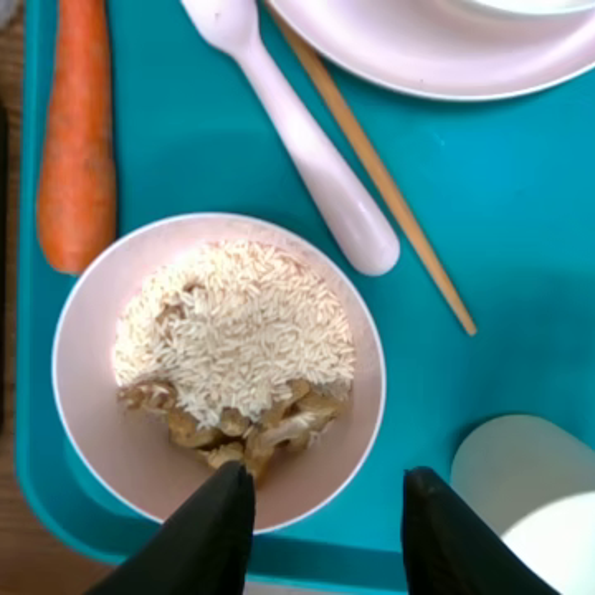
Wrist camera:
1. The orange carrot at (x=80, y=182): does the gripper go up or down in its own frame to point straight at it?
Up.
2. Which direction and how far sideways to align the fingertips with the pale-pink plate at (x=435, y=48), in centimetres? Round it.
Right by 4 cm.
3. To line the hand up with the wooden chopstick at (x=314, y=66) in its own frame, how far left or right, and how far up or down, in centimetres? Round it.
Left by 1 cm; up by 6 cm.
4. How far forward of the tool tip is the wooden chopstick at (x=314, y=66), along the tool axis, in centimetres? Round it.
Approx. 16 cm.
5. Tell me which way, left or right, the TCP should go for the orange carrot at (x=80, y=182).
Left.
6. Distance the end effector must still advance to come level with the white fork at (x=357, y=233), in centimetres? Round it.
Approx. 14 cm.
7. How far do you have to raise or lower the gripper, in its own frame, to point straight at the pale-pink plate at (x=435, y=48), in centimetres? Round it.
Up by 7 cm.
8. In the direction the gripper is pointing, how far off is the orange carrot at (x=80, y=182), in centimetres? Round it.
Approx. 13 cm.
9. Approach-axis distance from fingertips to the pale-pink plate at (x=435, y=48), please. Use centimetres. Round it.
Approx. 16 cm.
